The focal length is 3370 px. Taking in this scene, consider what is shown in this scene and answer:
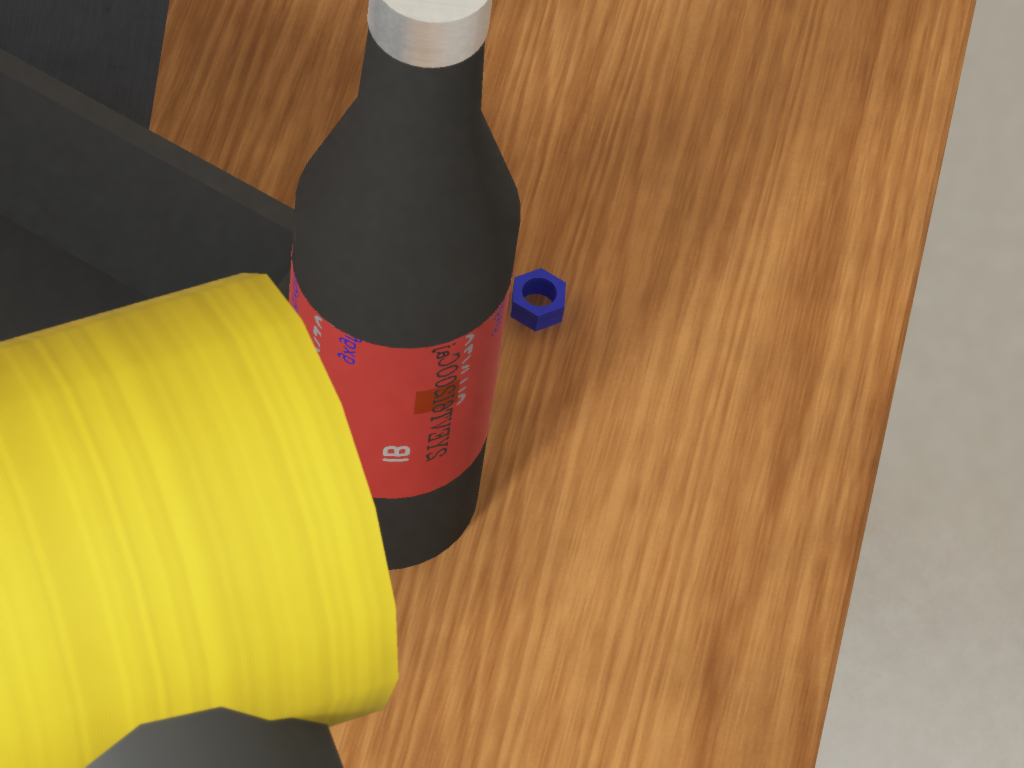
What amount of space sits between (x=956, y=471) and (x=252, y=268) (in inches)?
39.53

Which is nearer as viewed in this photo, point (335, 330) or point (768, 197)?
point (335, 330)

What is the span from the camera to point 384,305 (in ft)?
2.887

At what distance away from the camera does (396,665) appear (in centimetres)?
52.0

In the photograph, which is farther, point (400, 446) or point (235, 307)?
point (400, 446)

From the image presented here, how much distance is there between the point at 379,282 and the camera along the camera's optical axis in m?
0.874

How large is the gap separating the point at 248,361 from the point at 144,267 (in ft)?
1.699

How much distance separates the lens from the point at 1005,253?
2.025 m

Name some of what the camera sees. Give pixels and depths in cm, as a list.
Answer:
- nut (542, 287): 104.8 cm

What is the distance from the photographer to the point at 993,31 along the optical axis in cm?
212.2

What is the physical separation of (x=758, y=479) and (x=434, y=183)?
0.673 feet

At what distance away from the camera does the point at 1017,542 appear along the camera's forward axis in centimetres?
191.0

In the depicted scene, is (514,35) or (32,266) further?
(514,35)

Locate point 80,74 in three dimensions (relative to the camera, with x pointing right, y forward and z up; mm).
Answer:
(-139, 1083, 99)

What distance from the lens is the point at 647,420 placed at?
1.028m

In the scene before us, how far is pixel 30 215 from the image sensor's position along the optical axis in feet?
3.401

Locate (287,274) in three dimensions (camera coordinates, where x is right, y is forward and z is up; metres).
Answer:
(-0.064, 0.955, 0.031)

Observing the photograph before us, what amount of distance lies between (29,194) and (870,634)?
0.929 meters
